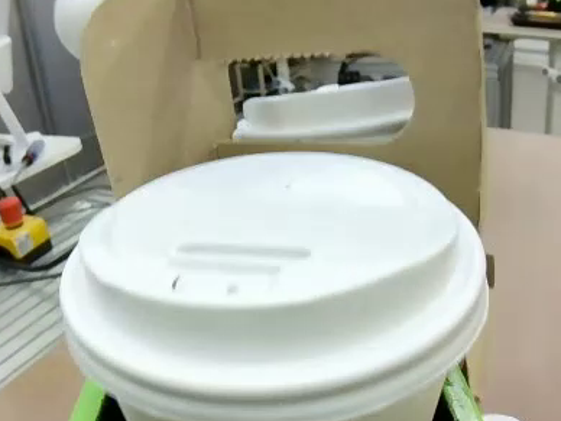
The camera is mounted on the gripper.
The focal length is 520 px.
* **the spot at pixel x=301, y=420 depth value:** 6.7 centimetres
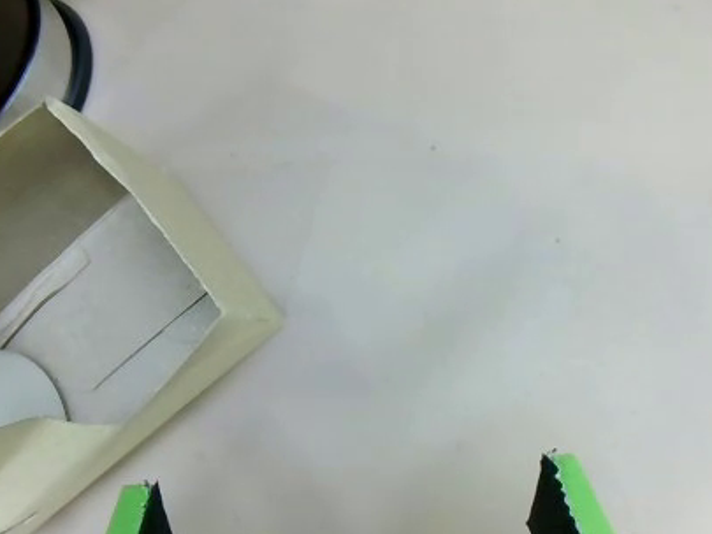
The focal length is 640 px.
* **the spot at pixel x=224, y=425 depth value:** 23.7 centimetres
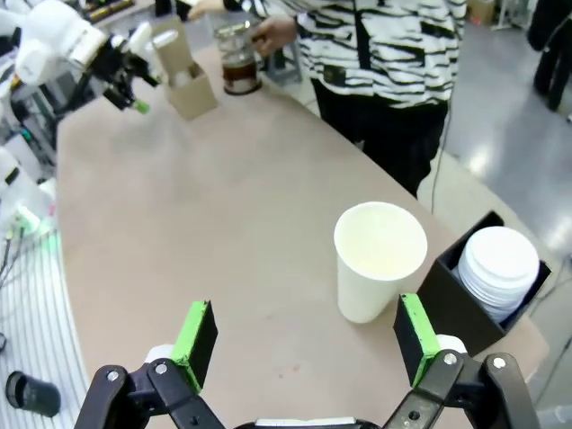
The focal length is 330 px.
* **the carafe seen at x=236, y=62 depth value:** 71.1 centimetres
